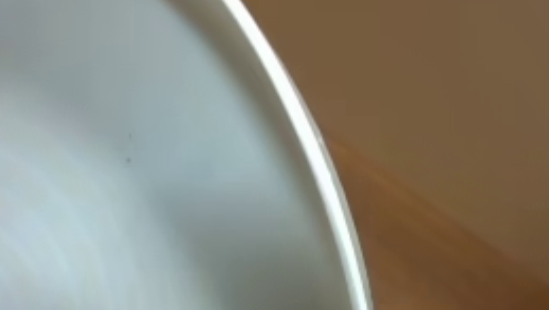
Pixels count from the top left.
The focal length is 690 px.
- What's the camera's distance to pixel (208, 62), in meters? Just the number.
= 0.10
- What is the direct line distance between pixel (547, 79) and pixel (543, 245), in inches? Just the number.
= 9
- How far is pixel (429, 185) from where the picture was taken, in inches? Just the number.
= 28
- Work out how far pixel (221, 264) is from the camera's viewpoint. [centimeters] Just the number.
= 11
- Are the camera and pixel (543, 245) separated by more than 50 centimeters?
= yes
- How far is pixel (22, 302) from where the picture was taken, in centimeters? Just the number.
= 13
